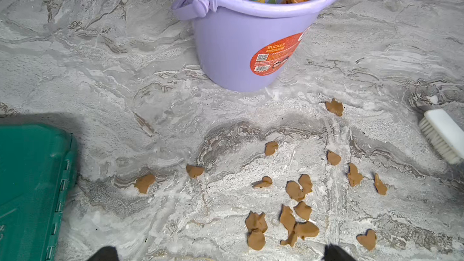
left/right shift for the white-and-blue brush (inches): right: 13.9
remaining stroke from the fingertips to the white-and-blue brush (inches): 8.6
